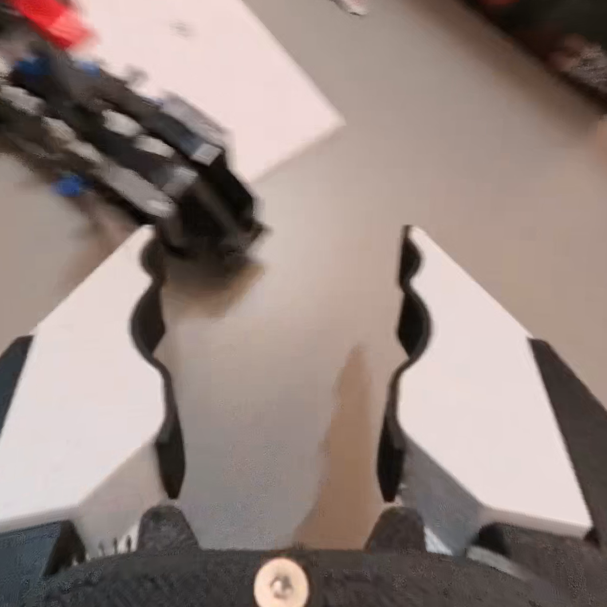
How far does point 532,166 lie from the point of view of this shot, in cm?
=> 24.8
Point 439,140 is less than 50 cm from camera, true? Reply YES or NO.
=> YES.
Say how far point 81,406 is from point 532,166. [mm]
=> 252
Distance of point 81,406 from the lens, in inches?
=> 2.9
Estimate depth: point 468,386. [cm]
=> 8.2
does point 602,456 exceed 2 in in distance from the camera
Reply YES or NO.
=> YES.
